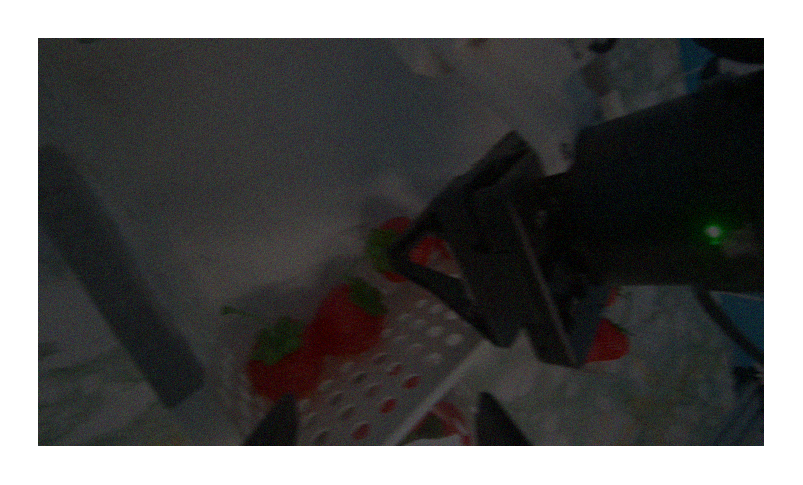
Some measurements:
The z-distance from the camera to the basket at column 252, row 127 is nineteen centimetres.
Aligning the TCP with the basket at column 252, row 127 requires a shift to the left.
